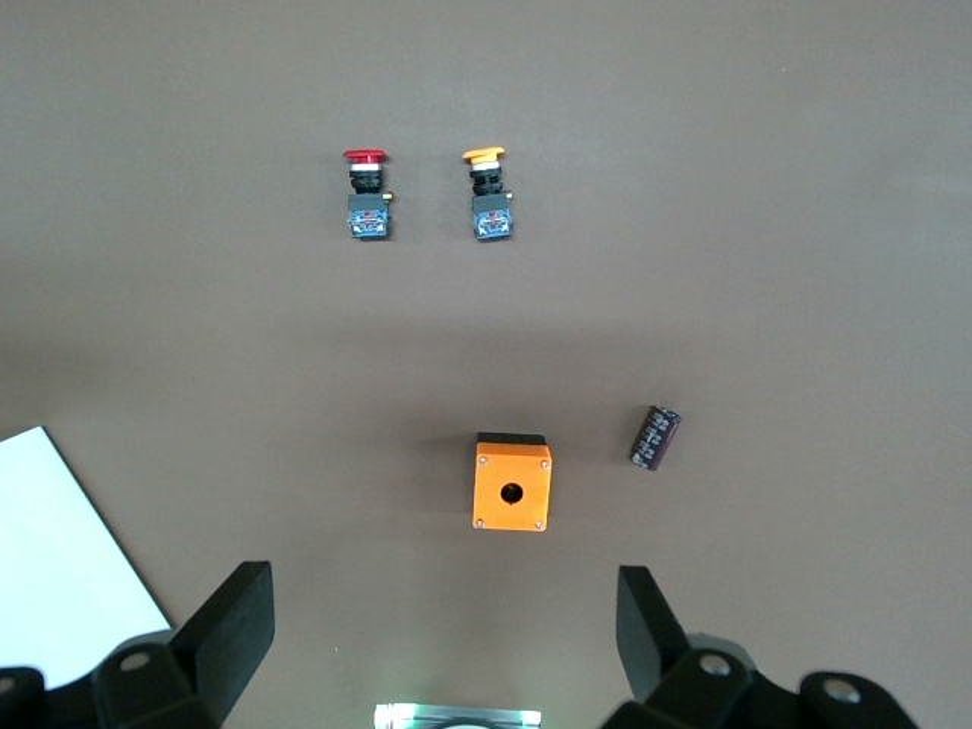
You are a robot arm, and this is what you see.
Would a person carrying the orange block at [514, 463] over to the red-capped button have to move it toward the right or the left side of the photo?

Left.

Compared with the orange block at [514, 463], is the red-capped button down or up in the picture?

Up.

